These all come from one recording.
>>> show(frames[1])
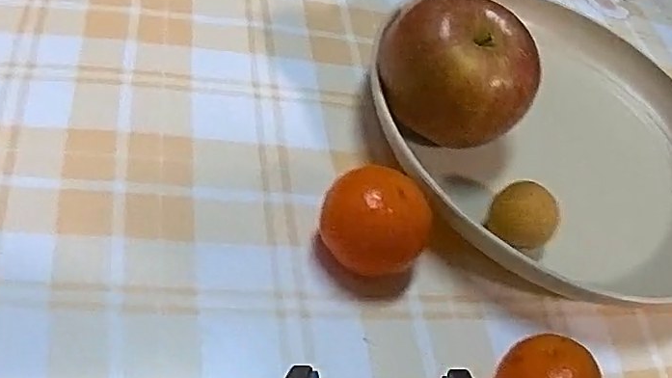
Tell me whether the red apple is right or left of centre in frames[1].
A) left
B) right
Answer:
B
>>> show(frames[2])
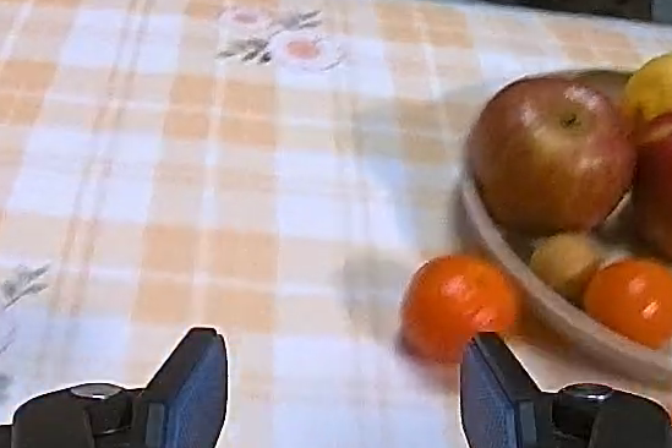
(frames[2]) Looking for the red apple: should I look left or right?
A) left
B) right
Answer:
B
